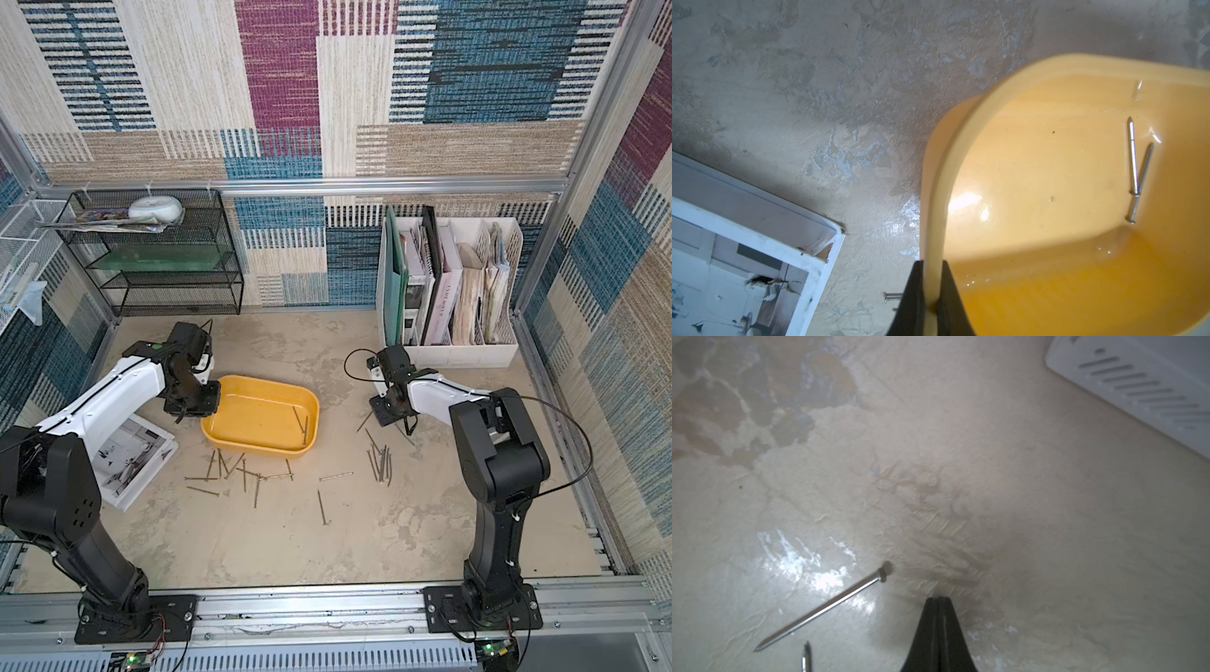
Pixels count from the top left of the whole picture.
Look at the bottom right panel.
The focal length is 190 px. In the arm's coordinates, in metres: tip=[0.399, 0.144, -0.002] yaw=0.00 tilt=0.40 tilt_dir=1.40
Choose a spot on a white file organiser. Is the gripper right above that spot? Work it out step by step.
White file organiser: pixel (1137, 379)
Where the gripper would land: (938, 605)
Error right in the image ≈ 0.081 m
Error up in the image ≈ 0.100 m
Image right, in the arm's axes = (cos(yaw), sin(yaw)) = (cos(0.00), sin(0.00)) = (1.000, 0.000)
Image up, in the arm's axes = (-sin(yaw), cos(yaw)) = (0.000, 1.000)
Move = error right · image right + error up · image up = 0.081 · (1.000, 0.000) + 0.100 · (0.000, 1.000) = (0.081, 0.100) m
Target = tip + move = (0.399, 0.144) + (0.081, 0.100) = (0.480, 0.244) m
Distance to move = √(0.081² + 0.100²) = 0.129 m
Lined up (within 0.02 m)? 0.129 ≥ 0.02, so no
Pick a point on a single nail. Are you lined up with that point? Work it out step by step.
Single nail: pixel (824, 608)
Where the gripper would land: (938, 605)
Error right in the image ≈ -0.059 m
Error up in the image ≈ -0.001 m
Image right, in the arm's axes = (cos(yaw), sin(yaw)) = (cos(0.00), sin(0.00)) = (1.000, 0.000)
Image up, in the arm's axes = (-sin(yaw), cos(yaw)) = (0.000, 1.000)
Move = error right · image right + error up · image up = -0.059 · (1.000, 0.000) + (-0.001) · (0.000, 1.000) = (-0.059, -0.001) m
Target = tip + move = (0.399, 0.144) + (-0.059, -0.001) = (0.340, 0.143) m
Distance to move = √((-0.059)² + (-0.001)²) = 0.059 m
Lined up (within 0.02 m)? 0.059 ≥ 0.02, so no
